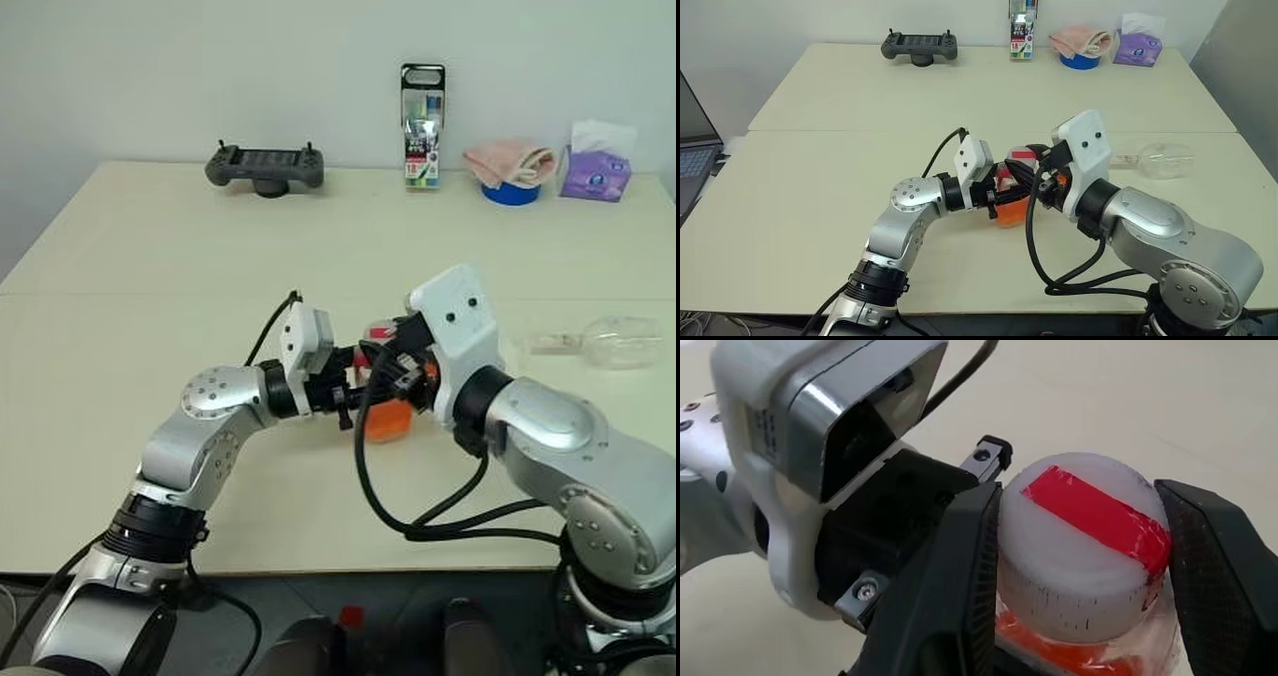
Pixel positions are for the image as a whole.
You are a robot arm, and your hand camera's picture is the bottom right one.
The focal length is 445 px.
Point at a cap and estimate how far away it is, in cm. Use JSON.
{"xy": [1076, 541], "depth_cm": 8.9}
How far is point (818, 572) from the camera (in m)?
0.141
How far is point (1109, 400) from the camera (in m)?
0.428
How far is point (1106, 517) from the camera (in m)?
0.091
